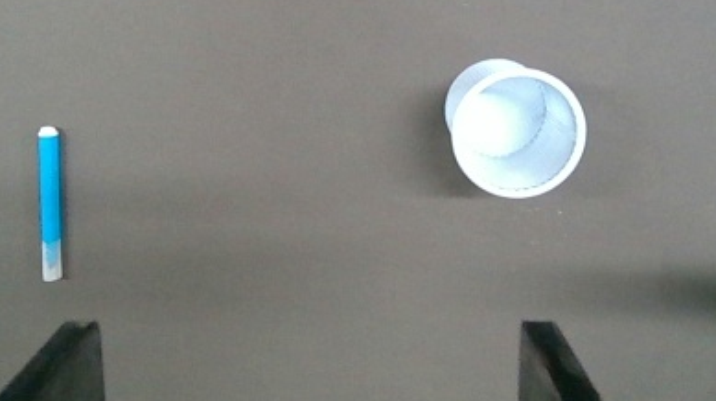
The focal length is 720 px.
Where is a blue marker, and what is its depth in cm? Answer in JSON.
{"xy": [50, 138], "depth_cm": 58.6}
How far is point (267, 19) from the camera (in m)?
0.574
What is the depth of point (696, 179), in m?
0.586
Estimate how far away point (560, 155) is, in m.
0.522
